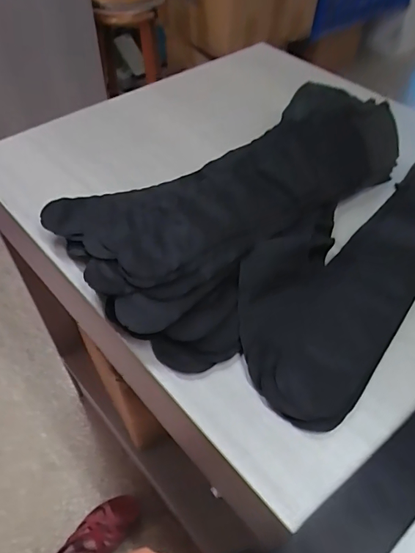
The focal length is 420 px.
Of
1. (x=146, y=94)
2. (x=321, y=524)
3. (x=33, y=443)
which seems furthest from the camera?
(x=33, y=443)

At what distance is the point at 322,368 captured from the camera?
37.8 cm

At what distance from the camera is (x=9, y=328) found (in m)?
1.249

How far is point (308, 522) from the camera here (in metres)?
0.307

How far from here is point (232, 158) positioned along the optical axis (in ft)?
1.682

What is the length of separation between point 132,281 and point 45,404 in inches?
33.62

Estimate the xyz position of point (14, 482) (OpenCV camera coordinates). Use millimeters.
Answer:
(-441, 471, 967)

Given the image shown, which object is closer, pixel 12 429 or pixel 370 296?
pixel 370 296

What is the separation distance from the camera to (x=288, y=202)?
0.477 metres

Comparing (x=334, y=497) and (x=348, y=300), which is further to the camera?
(x=348, y=300)

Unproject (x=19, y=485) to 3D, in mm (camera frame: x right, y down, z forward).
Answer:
(-429, 477, 965)

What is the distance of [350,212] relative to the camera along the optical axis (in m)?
0.527

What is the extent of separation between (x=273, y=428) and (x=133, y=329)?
147 mm

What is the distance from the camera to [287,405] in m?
0.360

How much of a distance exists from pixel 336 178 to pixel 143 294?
0.274m

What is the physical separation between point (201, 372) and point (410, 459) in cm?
18.2

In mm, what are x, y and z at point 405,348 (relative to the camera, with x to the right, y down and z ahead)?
(188, 69, 402)

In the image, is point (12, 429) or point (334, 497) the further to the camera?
point (12, 429)

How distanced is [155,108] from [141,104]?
2.3 centimetres

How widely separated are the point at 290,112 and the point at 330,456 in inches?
16.57

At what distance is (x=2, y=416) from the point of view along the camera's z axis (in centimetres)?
108.6

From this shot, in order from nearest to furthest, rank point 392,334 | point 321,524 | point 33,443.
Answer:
point 321,524
point 392,334
point 33,443

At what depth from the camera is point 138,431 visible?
80.6 cm
